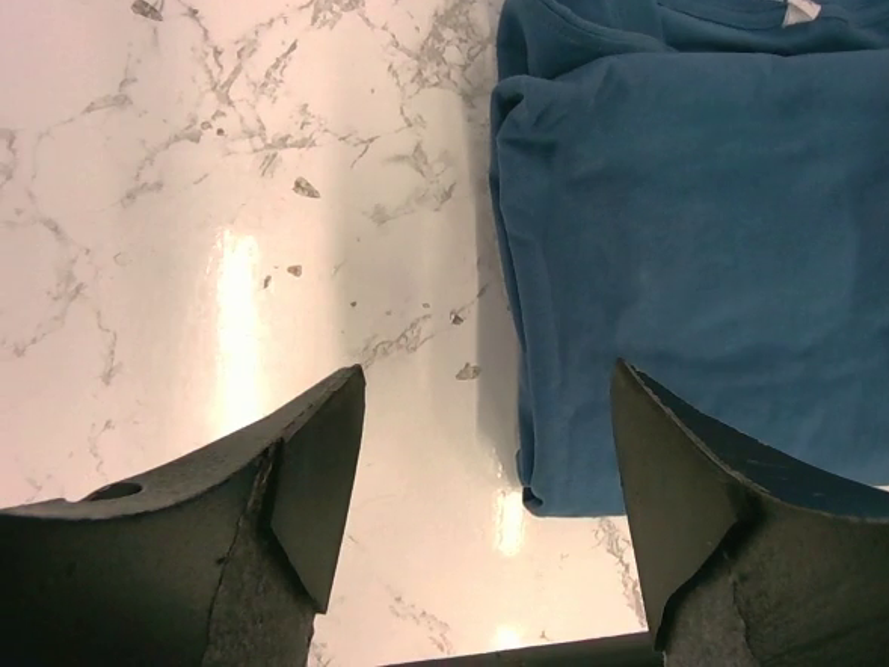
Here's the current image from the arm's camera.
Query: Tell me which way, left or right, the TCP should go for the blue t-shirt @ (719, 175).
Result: Right
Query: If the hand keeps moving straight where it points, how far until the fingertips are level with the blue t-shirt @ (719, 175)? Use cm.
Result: Approx. 13.1 centimetres
